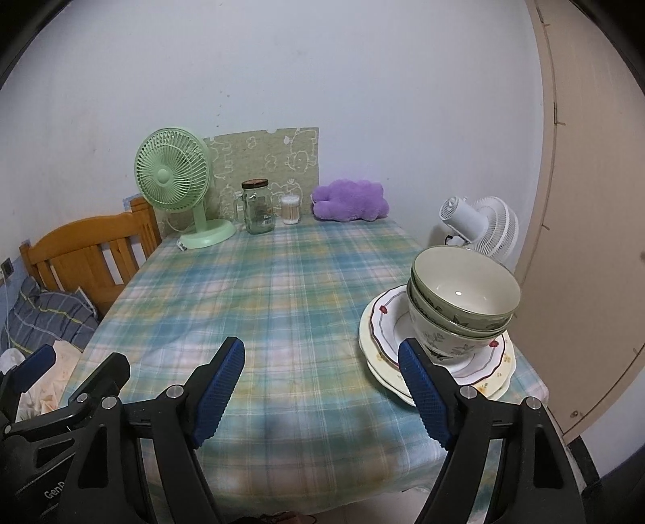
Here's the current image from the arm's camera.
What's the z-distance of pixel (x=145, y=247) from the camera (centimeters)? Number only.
69.4
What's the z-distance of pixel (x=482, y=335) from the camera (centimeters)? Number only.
18.7
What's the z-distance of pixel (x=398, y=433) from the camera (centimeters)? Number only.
20.9
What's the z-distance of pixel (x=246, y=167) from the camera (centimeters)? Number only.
67.3
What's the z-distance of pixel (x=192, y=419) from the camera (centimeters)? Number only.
6.1
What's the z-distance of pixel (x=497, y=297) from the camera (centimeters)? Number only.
21.7
